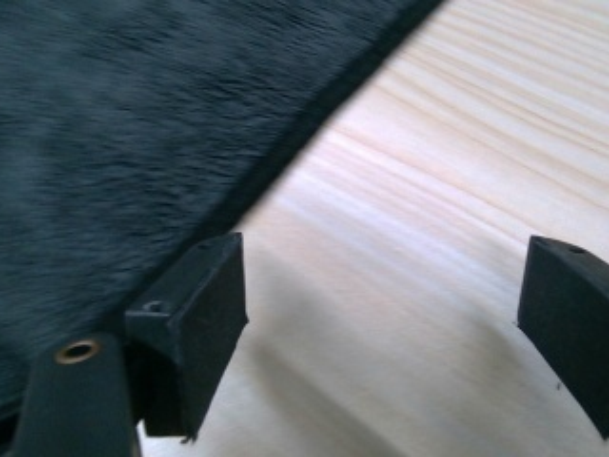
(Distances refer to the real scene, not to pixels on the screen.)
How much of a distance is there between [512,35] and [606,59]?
0.119 feet

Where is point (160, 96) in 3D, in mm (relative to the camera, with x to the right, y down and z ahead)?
(-52, -48, 155)

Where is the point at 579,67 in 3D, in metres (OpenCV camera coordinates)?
(0.105, -0.061, 0.148)

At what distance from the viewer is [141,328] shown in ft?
0.212

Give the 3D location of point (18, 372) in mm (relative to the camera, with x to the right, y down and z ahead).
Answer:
(-75, 38, 115)

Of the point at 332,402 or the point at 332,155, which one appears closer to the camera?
the point at 332,402

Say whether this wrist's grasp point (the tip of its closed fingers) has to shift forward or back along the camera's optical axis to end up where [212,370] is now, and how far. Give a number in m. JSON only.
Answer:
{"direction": "back", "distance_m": 0.035}

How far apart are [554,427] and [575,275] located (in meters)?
0.050

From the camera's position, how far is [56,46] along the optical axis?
172mm

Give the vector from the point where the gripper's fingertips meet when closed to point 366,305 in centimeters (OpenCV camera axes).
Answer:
(-0.2, 1.5, 0.5)

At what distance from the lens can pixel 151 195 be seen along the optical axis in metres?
0.137

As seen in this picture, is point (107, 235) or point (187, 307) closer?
point (187, 307)

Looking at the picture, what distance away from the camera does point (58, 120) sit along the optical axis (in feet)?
0.506

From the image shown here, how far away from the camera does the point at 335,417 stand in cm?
10.4

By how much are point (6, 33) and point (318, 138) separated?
138 millimetres

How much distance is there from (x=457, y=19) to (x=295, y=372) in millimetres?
150

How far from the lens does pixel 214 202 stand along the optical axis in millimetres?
134

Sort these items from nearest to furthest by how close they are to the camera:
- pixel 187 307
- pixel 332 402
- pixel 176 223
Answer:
1. pixel 187 307
2. pixel 332 402
3. pixel 176 223

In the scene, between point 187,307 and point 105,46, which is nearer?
point 187,307

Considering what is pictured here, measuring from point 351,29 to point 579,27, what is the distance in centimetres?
9.3

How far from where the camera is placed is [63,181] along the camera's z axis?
142mm

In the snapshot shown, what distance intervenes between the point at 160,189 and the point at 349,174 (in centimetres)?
6.1

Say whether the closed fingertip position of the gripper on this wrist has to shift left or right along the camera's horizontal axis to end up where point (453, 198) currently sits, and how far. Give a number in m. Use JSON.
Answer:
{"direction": "right", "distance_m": 0.028}

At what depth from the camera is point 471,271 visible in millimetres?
117

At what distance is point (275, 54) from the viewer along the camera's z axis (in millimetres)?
160

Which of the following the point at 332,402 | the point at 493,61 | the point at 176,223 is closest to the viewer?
the point at 332,402

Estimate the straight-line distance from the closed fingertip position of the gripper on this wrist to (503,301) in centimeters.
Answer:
4.0
